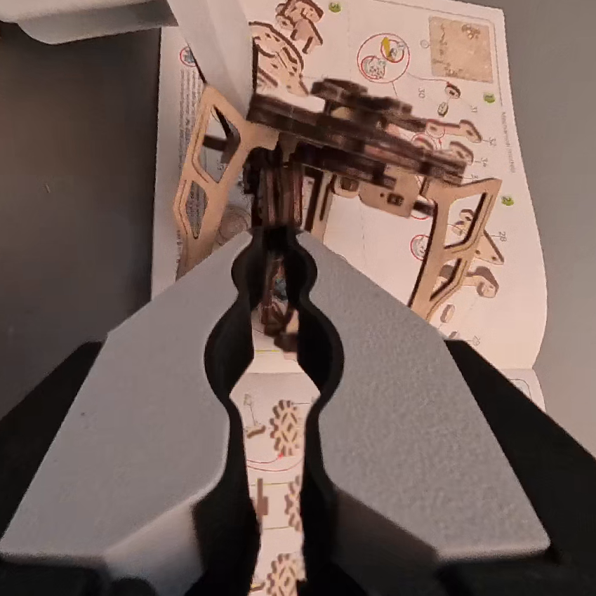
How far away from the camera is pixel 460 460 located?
76mm

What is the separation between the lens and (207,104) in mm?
133

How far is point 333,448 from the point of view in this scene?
7.7 centimetres

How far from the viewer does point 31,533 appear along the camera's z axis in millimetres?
66

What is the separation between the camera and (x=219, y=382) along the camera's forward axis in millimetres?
96
